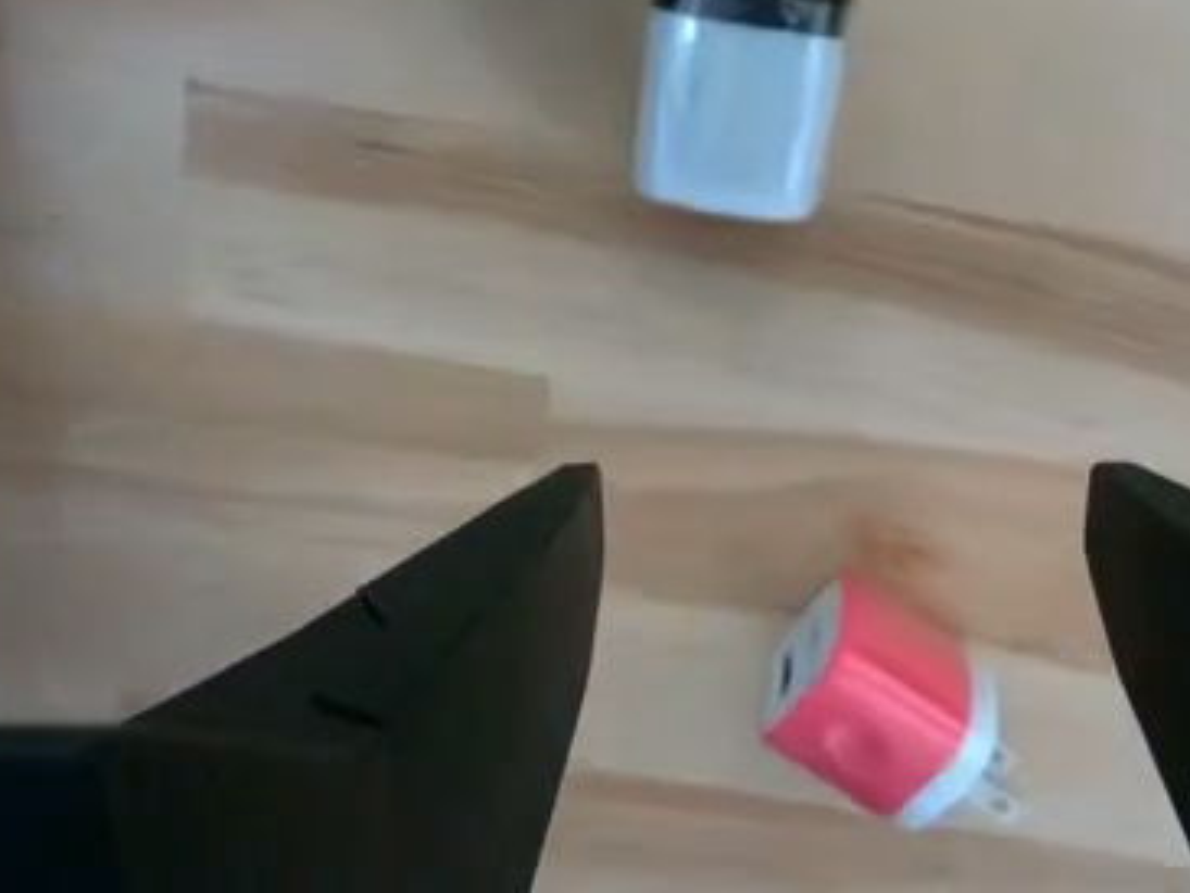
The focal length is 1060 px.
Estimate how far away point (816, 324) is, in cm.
18.9
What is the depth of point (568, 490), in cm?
9.7
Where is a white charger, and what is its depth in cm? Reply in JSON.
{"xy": [741, 30], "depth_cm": 14.4}
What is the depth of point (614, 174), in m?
0.18
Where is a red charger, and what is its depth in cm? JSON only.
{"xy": [881, 715], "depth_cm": 18.0}
